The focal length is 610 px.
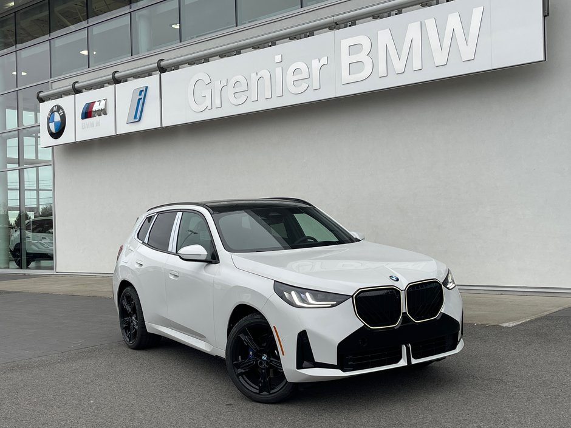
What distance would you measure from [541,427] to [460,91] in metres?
7.92

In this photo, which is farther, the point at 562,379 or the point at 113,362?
the point at 113,362

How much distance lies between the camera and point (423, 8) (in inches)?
426

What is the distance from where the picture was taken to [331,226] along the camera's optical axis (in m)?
6.59

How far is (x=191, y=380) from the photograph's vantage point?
19.0 feet

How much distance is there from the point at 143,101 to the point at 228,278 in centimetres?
1131

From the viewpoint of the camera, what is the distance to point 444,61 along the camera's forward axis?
10.5 meters

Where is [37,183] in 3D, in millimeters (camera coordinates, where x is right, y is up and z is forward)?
(-7932, 971, 19516)

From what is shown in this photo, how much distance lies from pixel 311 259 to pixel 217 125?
9.95 metres

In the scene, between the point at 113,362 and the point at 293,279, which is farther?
the point at 113,362

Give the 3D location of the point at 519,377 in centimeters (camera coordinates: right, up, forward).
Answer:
(204, -143, 533)

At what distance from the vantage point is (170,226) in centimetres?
687

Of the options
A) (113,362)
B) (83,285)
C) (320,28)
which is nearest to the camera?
(113,362)

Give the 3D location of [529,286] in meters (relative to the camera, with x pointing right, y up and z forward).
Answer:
(4.14, -1.23, 10.35)

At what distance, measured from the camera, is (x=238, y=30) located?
1449 centimetres

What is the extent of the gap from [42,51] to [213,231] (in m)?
16.4

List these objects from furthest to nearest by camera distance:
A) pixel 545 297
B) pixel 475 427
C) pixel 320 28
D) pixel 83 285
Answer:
pixel 83 285 > pixel 320 28 > pixel 545 297 > pixel 475 427

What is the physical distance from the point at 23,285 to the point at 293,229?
12.3 m

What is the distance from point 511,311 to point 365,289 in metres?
4.94

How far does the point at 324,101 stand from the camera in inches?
498

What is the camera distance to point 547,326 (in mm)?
7363

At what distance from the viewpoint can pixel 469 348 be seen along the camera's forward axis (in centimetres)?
643

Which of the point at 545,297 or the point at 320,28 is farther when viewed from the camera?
the point at 320,28
